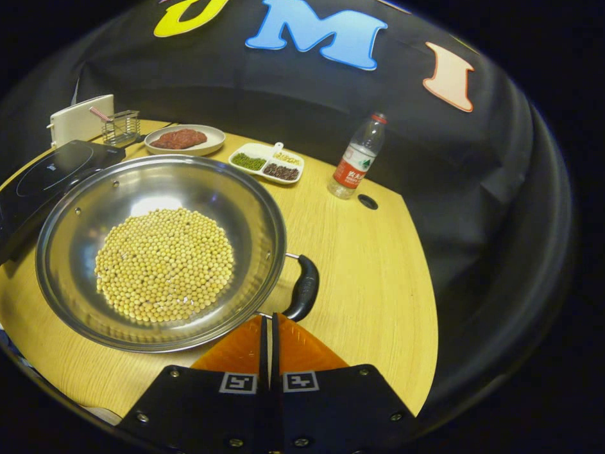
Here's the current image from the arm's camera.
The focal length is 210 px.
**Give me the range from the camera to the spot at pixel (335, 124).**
487 mm

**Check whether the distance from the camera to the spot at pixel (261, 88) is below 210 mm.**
no

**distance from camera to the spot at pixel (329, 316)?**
233 mm

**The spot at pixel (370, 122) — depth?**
343 mm

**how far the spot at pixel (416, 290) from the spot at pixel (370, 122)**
362 mm

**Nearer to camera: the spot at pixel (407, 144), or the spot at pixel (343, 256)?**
the spot at pixel (343, 256)

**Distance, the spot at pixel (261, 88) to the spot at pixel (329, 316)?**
603 mm

